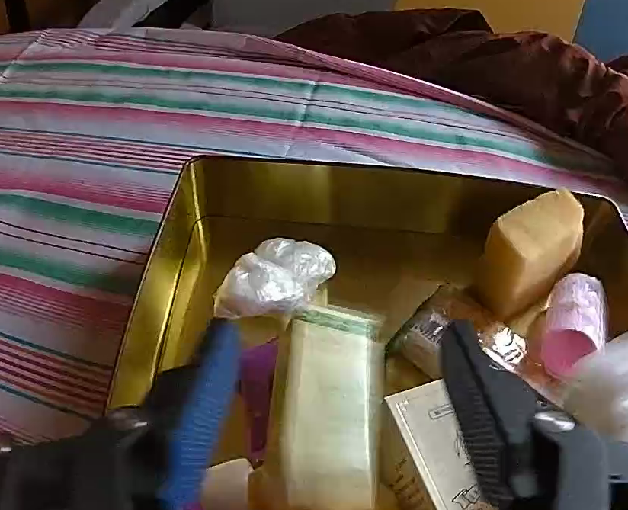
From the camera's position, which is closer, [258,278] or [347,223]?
[258,278]

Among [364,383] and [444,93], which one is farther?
[444,93]

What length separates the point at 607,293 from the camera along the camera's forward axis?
259 mm

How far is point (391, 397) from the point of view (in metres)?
0.180

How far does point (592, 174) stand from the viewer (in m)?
0.366

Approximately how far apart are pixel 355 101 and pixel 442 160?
98 millimetres

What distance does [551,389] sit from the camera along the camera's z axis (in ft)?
0.720

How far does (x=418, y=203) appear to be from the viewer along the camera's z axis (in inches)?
10.96

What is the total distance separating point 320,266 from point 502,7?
797mm

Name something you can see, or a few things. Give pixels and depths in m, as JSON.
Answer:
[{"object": "cream box", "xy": [455, 481], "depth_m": 0.158}, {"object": "green-and-cream carton", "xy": [329, 405], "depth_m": 0.134}]

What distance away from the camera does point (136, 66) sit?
41.3 centimetres

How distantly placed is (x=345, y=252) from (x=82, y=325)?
16.5 cm

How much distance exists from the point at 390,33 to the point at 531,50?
21.7 centimetres

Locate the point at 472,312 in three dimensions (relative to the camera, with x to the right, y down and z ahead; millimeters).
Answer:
(88, 33, 251)

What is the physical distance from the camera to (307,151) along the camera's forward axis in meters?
0.350

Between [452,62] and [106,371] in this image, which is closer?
[106,371]

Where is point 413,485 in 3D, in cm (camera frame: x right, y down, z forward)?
(3.7, 8.9, 16.2)

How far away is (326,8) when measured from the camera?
828 mm
